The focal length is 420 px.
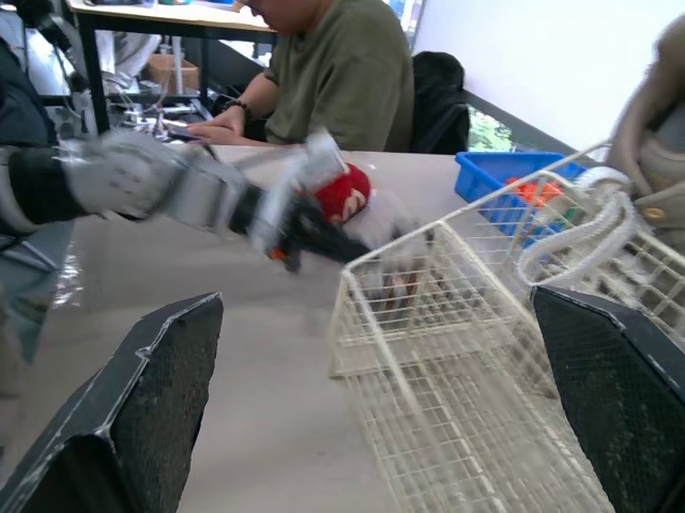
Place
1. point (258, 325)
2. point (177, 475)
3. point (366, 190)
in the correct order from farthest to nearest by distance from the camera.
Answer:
1. point (366, 190)
2. point (258, 325)
3. point (177, 475)

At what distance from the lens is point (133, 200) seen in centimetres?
33.2

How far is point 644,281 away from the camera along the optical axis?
0.212m

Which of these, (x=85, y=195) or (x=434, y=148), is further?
(x=434, y=148)

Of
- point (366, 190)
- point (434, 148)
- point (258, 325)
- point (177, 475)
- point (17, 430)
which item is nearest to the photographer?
point (177, 475)

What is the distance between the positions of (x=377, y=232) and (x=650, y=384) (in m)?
0.453

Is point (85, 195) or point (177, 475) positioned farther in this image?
point (85, 195)

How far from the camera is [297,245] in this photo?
1.196 ft

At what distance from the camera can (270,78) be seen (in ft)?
3.334

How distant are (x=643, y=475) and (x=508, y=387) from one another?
0.976ft

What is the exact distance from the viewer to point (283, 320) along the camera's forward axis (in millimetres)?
364

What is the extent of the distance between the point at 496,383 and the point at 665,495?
0.300m

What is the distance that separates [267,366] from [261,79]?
88.1 centimetres

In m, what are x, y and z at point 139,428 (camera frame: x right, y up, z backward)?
(-0.030, -0.026, -0.063)

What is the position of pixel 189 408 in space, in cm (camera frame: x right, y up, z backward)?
(-2.9, -2.9, -8.1)

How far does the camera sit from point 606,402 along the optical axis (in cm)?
7.4

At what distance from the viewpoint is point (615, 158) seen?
228 mm

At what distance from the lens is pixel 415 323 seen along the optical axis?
381 millimetres

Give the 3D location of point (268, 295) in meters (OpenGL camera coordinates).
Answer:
(-0.068, -0.034, -0.385)

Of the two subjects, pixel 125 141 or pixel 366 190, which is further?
pixel 366 190

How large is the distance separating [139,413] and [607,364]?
0.259 ft

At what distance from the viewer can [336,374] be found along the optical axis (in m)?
0.327

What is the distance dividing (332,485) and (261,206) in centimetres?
21.4
